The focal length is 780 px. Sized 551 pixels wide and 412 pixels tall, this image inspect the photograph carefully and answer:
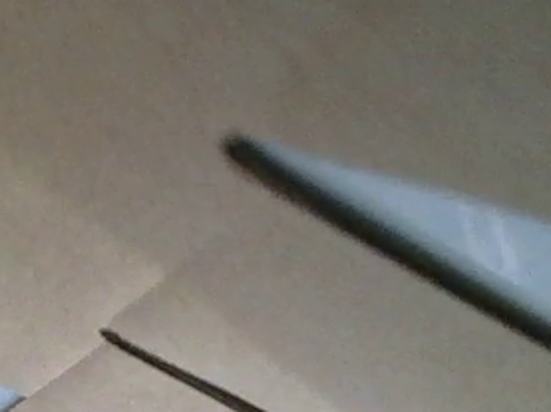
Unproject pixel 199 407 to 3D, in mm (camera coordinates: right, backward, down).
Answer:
(-12, -118, 31)

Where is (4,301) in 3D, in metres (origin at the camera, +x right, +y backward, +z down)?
(-0.040, -0.111, 0.014)

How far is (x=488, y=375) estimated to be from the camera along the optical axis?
83 mm

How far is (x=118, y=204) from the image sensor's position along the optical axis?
7.9cm

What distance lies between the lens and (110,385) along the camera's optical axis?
12.5 cm

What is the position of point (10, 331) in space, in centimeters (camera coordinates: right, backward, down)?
(-4.2, -12.0, 2.0)

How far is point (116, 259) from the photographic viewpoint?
0.089 metres

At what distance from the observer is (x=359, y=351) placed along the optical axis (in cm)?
8.7

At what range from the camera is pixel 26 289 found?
104mm

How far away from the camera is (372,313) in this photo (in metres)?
0.080

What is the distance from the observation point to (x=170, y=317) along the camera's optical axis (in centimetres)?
9.6

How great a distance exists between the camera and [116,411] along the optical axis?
0.135 meters

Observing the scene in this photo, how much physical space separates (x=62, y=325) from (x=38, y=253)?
2.0 centimetres
